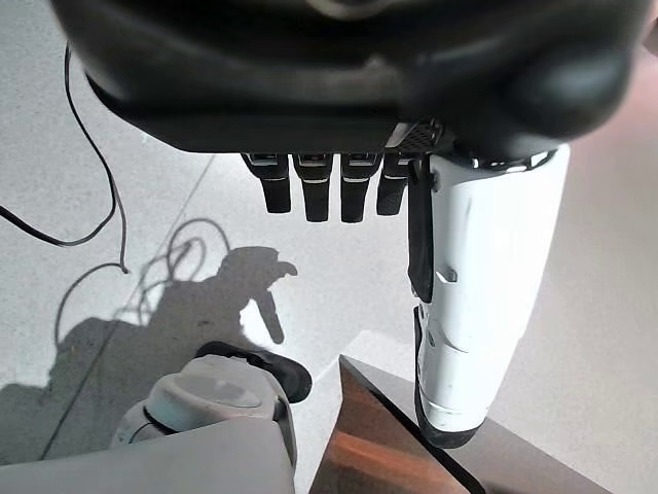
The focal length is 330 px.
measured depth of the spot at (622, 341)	789 mm
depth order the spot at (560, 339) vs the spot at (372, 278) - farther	the spot at (560, 339)
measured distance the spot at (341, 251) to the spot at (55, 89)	545 mm
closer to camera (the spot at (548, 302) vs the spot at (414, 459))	the spot at (414, 459)
